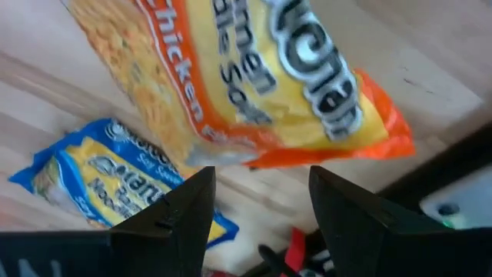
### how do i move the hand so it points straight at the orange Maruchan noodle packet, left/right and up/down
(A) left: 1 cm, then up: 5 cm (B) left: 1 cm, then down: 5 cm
(A)

